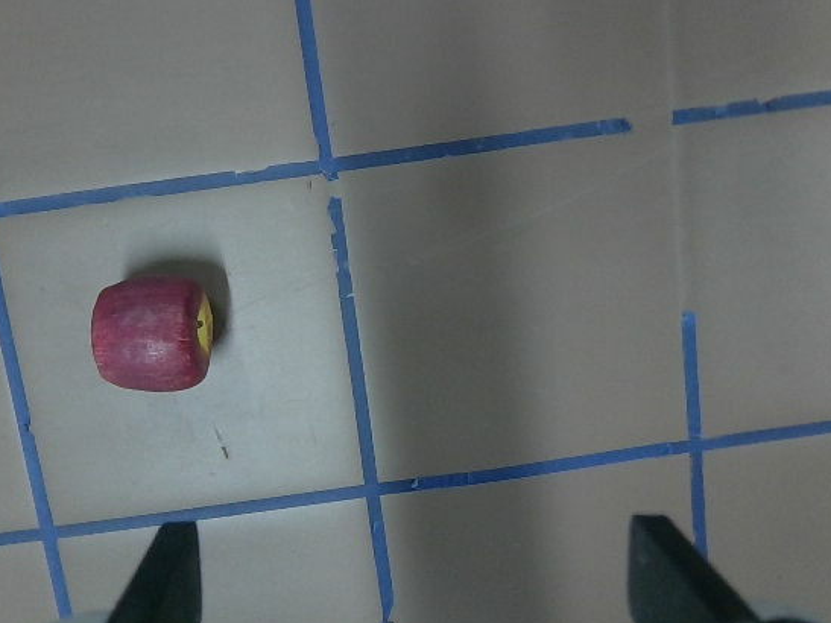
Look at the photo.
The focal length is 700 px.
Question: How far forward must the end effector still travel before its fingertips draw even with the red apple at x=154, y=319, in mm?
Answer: 268 mm

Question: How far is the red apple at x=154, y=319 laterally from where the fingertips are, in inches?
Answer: 5.4 in left

